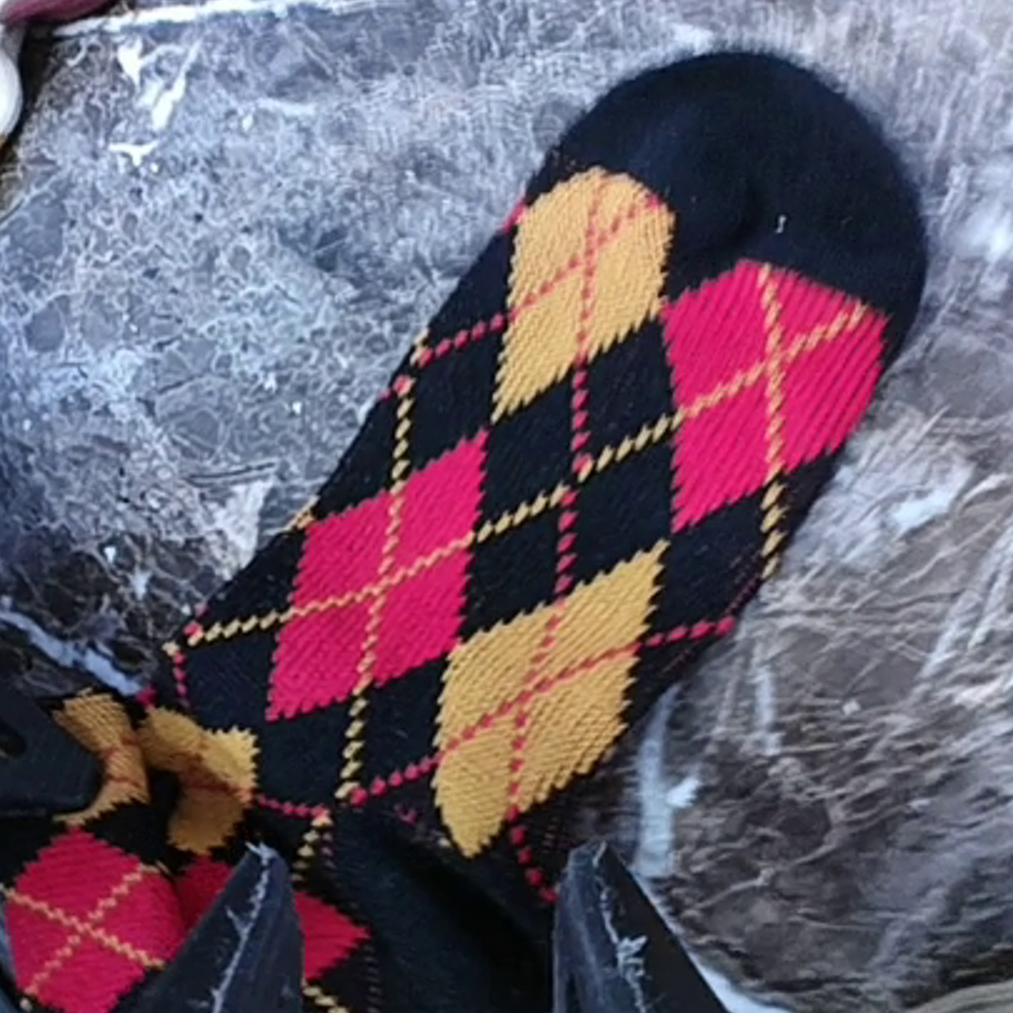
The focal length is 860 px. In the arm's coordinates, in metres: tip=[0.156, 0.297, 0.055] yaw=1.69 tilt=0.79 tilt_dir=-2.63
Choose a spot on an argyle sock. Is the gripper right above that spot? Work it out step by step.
Argyle sock: pixel (604, 441)
Spot straight below the gripper: (513, 874)
Error right in the image ≈ 0.018 m
Error up in the image ≈ 0.069 m
Image right, in the arm's axes = (cos(yaw), sin(yaw)) = (cos(1.69), sin(1.69)) = (-0.119, 0.993)
Image up, in the arm's axes = (-sin(yaw), cos(yaw)) = (-0.993, -0.119)
Move = error right × image right + error up × image up = 0.018 × (-0.119, 0.993) + 0.069 × (-0.993, -0.119) = (-0.071, 0.010) m
New position = tip + move = (0.156, 0.297) + (-0.071, 0.010) = (0.085, 0.307) m
Distance to move = √((-0.071)² + 0.010²) = 0.072 m
Lined up (within 0.02 m)? 0.072 ≥ 0.02, so no
